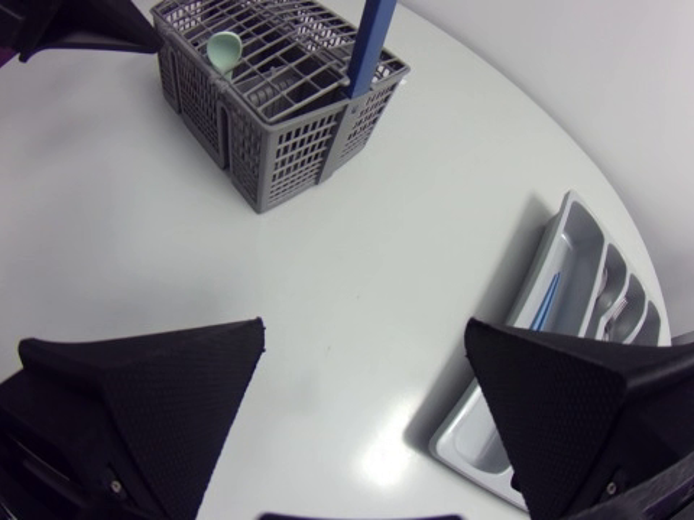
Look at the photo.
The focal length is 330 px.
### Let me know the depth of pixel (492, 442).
About 26 centimeters from the camera.

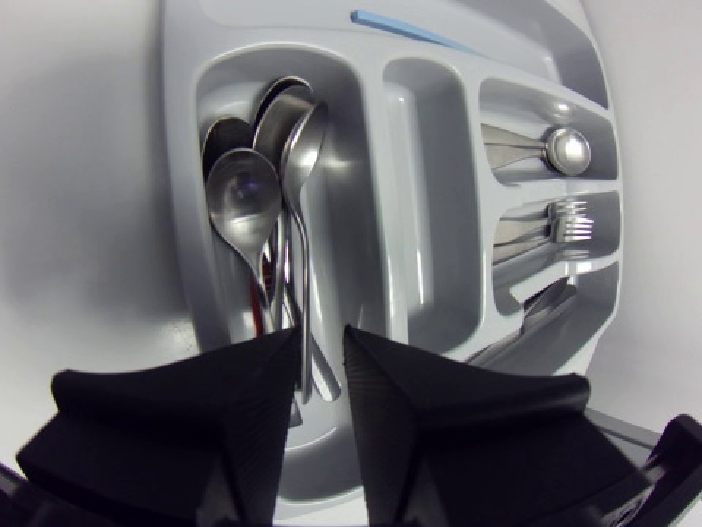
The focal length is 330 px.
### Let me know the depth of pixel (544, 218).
About 24 centimeters from the camera.

